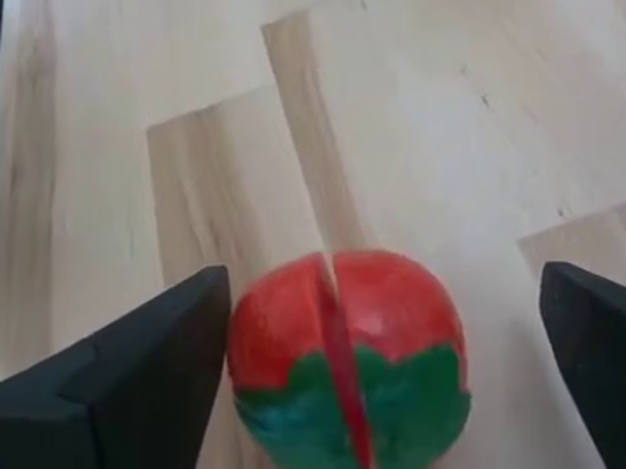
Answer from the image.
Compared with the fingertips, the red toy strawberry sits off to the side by 0.8 cm to the left.
